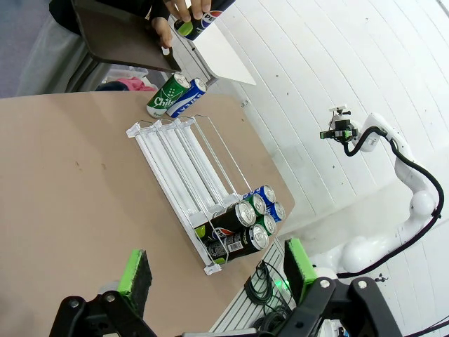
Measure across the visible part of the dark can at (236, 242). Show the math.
Actual span ≈ 4.8 cm
Edges: (234, 234), (242, 256)
Apparent span = √((242 − 234)² + (256 − 234)²) = 23 px
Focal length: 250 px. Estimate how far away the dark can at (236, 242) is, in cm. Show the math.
Depth = focal length × actual span ÷ apparent span = 250 × 4.8 ÷ 23 = 52.2 cm
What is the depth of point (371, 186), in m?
1.79
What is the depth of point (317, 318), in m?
0.08
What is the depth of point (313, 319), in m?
0.07
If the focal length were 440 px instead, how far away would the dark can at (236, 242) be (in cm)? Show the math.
Depth = focal length × actual span ÷ apparent span = 440 × 4.8 ÷ 23 = 91.8 cm
